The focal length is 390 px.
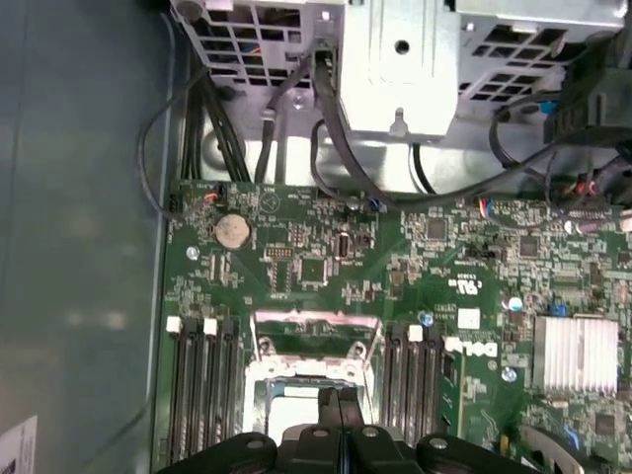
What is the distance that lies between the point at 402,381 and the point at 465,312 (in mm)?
57

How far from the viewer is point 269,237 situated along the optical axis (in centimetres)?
23.7

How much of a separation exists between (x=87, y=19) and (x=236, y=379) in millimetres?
190

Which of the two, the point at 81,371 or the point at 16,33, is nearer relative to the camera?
the point at 16,33

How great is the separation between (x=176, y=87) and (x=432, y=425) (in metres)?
0.253

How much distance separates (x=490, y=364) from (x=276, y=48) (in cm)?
21.9

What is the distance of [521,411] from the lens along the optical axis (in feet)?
0.777

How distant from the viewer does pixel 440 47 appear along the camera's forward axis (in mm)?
159

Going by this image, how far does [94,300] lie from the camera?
16.2cm

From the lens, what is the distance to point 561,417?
237mm

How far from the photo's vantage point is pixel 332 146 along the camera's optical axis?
254 mm

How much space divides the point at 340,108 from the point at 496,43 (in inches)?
3.44

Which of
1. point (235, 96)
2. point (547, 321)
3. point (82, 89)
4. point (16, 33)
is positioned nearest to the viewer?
point (16, 33)

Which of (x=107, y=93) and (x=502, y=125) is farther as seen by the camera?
(x=502, y=125)

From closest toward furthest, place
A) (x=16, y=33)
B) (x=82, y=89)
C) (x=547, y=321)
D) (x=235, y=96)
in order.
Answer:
1. (x=16, y=33)
2. (x=82, y=89)
3. (x=547, y=321)
4. (x=235, y=96)

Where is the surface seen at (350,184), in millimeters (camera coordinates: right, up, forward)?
(22, 37, 249)

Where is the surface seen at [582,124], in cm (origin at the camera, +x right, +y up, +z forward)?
(11.9, 5.2, 17.2)

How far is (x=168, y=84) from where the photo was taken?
0.227 m

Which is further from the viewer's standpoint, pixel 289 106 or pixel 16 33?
pixel 289 106

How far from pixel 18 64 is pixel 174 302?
0.152 metres

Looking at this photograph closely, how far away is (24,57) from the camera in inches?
4.34

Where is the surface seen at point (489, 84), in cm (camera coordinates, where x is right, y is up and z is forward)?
(10.1, 9.2, 22.5)

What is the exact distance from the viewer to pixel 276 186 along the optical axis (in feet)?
0.784
